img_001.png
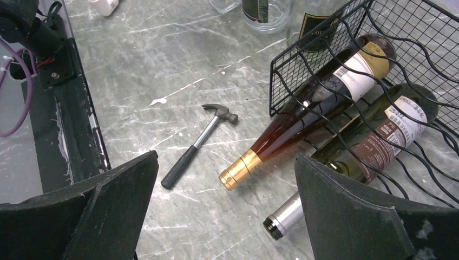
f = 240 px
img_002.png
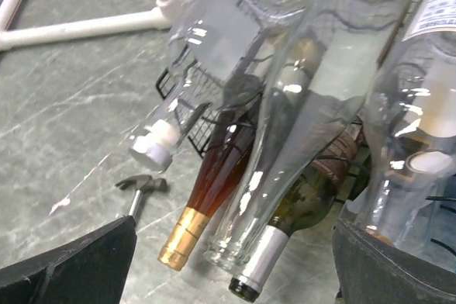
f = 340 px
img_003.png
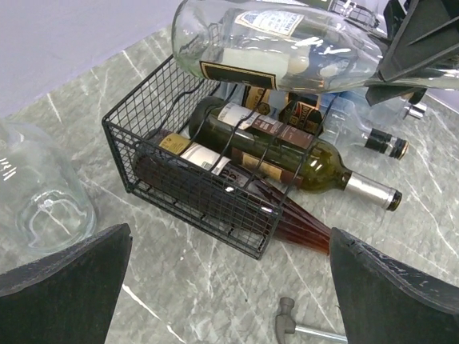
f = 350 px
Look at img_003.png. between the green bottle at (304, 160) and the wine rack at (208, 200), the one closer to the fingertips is the wine rack.
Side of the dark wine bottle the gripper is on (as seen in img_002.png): right
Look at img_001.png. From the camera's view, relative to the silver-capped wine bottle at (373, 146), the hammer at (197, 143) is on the left.
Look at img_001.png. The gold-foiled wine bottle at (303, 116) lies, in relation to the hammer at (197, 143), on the right side of it in the image.
